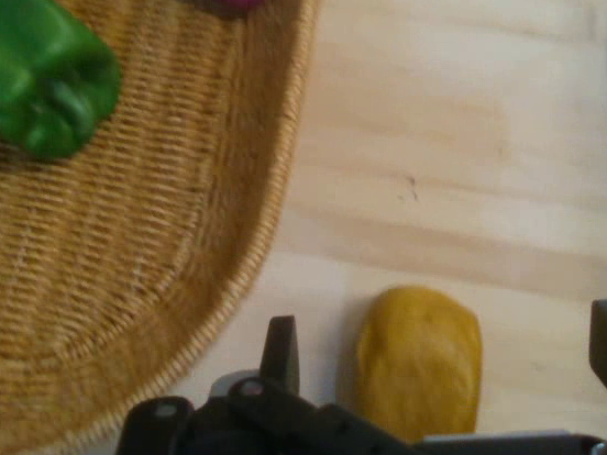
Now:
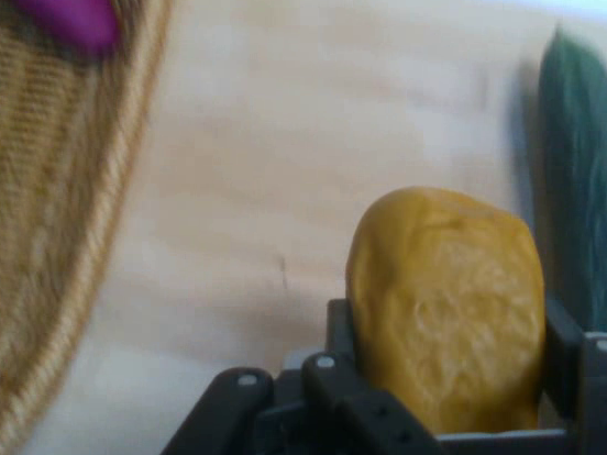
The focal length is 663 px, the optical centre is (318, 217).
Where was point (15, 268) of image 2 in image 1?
[187, 189]
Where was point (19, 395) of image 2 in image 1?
[230, 278]
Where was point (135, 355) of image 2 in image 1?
[290, 261]
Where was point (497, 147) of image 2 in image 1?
[604, 75]
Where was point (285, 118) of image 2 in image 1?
[407, 54]
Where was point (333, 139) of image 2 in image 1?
[452, 71]
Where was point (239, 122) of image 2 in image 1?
[366, 59]
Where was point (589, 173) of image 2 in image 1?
out of view
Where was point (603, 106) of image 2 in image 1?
out of view
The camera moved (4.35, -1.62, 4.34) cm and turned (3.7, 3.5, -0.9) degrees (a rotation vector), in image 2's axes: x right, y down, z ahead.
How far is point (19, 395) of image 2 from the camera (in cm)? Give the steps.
Match in image 1: (230, 278)
Lens distortion: small
Corrected for the turn = (230, 278) rotated by (-3.7, -3.5, 0.9) degrees = (186, 321)
Disparity in x = 186 − 19 = 167 px
Pixels from centre = 186 − 318 = -132 px
Depth = (focal length × move right − pixels from centre × move ahead) / disparity = (663 × 4.35 − (-132) × 4.34) / 167 = (2884.05 − (-572.88)) / 167 = 3456.93 / 167 = 20.7 cm
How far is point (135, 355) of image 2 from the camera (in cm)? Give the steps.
Match in image 1: (290, 261)
Lens distortion: small
Corrected for the turn = (290, 261) rotated by (-3.7, -3.5, 0.9) degrees = (248, 304)
Disparity in x = 248 − 135 = 113 px
Pixels from centre = 248 − 318 = -70 px
Depth = (focal length × move right − pixels from centre × move ahead) / disparity = (663 × 4.35 − (-70) × 4.34) / 113 = (2884.05 − (-303.8)) / 113 = 3187.85 / 113 = 28.2 cm
